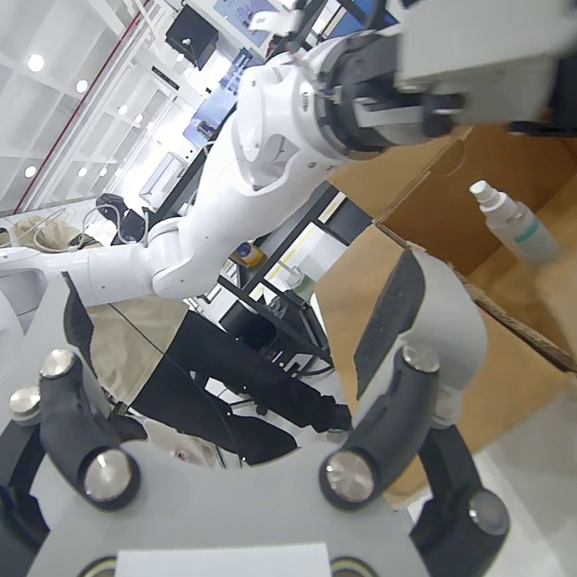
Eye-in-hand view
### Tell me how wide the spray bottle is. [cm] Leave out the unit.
4.3

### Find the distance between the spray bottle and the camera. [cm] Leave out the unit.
31.8

